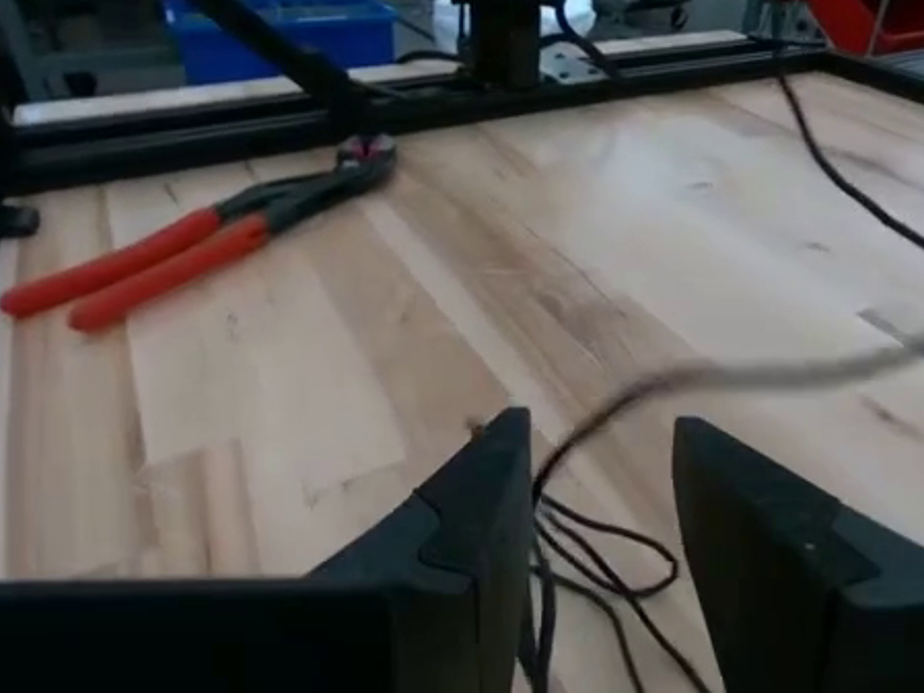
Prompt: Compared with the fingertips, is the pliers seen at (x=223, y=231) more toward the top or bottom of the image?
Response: top

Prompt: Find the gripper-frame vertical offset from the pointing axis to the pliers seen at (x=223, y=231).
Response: down 2.5 centimeters

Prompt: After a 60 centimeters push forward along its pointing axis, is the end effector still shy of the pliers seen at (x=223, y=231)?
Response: no

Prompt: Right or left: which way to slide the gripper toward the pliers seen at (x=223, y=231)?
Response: left

